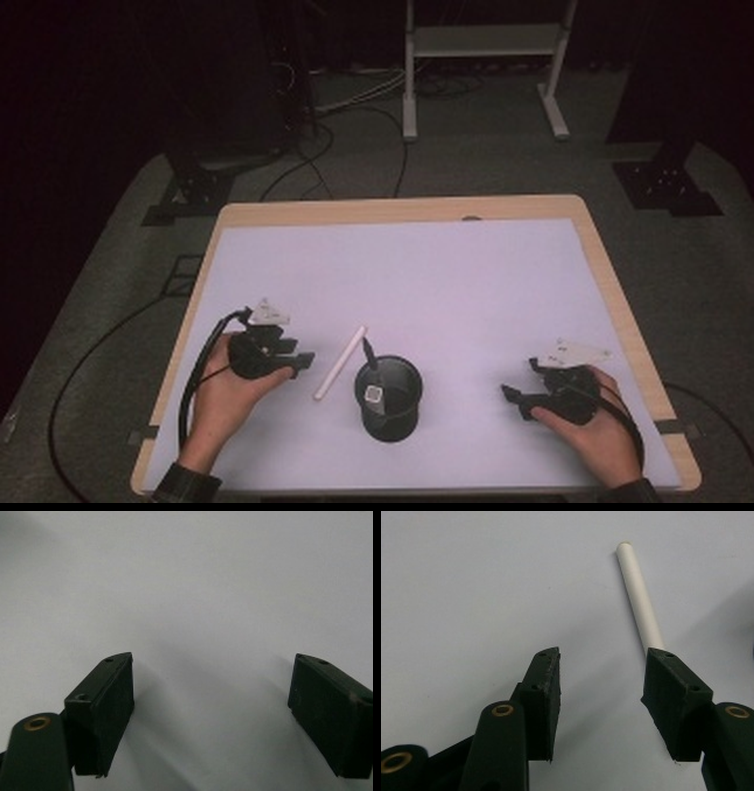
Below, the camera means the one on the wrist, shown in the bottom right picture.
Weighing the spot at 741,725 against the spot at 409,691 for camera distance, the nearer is the spot at 741,725.
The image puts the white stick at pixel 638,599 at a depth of 0.166 meters.
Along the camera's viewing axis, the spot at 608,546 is 0.196 meters out.
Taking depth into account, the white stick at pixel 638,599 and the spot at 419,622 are 0.145 meters apart.
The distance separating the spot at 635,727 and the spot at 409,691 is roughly 0.134 meters.
